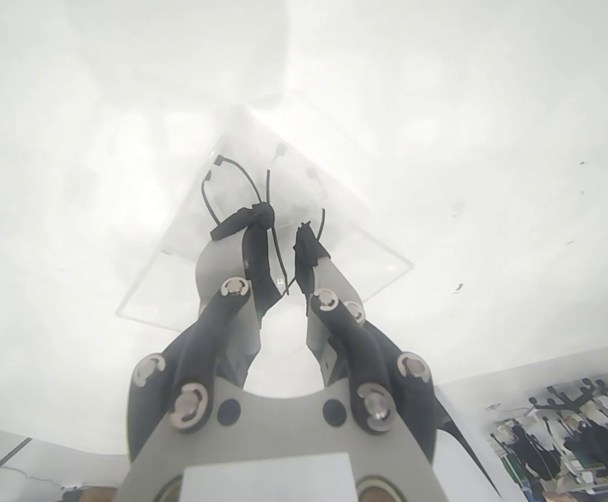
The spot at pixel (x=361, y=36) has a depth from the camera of 3.6 in.
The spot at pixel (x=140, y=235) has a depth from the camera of 5.1 in.
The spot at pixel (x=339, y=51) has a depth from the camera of 3.6 in.
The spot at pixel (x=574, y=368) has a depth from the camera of 104.1 in.
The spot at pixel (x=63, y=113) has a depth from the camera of 3.5 in.
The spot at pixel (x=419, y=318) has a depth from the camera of 9.0 in.
